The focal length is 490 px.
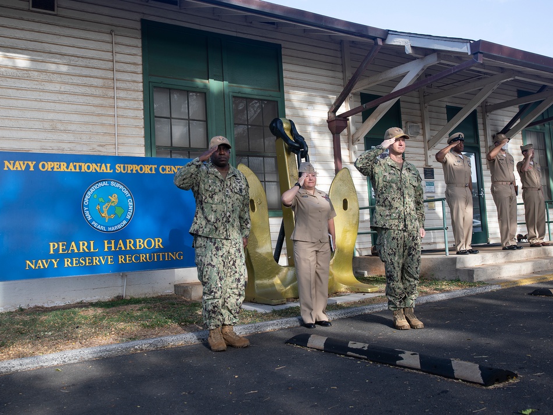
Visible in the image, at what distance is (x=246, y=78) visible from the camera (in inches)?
333

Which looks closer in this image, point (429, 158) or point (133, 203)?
point (133, 203)

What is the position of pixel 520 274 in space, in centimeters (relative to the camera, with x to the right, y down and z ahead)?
(386, 106, 778)

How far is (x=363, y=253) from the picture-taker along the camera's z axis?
9.54 metres

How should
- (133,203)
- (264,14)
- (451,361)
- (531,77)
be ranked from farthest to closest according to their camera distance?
(531,77) → (264,14) → (133,203) → (451,361)

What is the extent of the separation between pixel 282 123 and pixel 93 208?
2603 mm

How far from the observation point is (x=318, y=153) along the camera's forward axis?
9.08 meters

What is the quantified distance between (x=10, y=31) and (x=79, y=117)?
1364 millimetres

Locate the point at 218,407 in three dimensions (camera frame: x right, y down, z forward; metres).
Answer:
(-0.34, 1.18, 2.89)

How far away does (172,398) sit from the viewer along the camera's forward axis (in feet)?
10.1

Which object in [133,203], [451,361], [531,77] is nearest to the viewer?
[451,361]

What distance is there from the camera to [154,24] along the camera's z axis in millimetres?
7567

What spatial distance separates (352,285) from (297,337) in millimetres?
2654

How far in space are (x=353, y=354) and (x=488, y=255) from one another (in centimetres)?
505

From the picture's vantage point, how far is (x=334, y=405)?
2817 mm

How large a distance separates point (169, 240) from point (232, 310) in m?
1.99

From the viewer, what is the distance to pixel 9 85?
643 cm

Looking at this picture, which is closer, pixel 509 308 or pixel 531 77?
pixel 509 308

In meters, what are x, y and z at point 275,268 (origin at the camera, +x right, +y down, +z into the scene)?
(-0.02, 0.78, 6.29)

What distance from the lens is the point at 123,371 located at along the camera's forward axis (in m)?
3.76

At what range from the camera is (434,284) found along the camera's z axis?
7.23m

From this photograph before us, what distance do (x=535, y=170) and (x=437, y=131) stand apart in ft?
7.62

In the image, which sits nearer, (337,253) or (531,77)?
(337,253)
